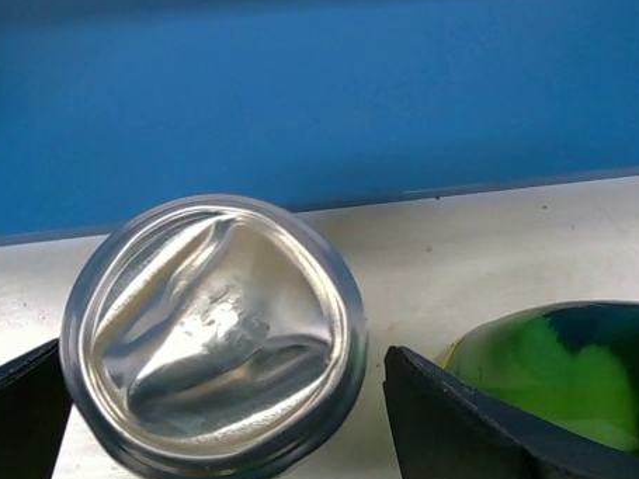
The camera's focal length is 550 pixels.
Find the left/right offset of the green bottle relative to the tips of the gripper. (in centimeters) No need to be exact. Tell me briefly. -> Best guess: 9 centimetres right.
